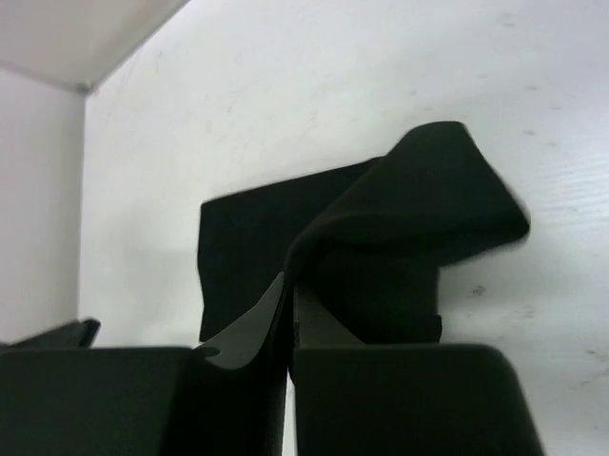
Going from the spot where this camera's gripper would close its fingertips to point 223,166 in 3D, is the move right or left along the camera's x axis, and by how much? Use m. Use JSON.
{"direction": "left", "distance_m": 0.094}

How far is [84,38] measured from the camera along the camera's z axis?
64.2 cm

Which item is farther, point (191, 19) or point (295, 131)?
point (191, 19)

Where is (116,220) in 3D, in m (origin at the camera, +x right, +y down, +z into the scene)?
(-0.322, -0.018, 0.633)

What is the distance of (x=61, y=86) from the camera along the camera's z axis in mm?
793

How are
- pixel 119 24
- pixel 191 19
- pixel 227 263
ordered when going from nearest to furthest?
pixel 227 263
pixel 191 19
pixel 119 24

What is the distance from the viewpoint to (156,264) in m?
0.53

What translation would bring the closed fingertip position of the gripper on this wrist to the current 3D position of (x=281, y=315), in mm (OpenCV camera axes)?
(-2, 4, -47)

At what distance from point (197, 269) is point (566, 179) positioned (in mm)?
385

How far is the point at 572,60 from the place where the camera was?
22.3 cm

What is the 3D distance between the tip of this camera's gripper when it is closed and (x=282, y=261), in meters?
0.21

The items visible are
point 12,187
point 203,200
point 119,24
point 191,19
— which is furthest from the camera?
point 12,187

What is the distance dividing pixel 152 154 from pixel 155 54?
16.5cm

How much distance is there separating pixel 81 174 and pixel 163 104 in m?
0.34

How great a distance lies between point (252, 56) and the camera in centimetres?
42.5

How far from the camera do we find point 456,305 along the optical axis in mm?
257

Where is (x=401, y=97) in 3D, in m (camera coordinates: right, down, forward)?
(0.076, -0.107, 0.297)

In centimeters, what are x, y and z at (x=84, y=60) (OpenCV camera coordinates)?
(-42.4, -32.7, 70.6)

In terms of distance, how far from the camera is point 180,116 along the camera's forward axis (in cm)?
52.0

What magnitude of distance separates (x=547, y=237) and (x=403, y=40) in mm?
187

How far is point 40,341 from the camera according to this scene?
0.32 meters

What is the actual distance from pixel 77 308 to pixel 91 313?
78mm

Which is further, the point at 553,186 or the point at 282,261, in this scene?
the point at 282,261

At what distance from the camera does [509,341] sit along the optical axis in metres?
0.23

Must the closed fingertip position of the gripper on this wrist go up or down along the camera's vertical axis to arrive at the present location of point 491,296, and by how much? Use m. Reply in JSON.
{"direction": "down", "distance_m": 0.024}

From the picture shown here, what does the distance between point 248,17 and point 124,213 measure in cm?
36.8
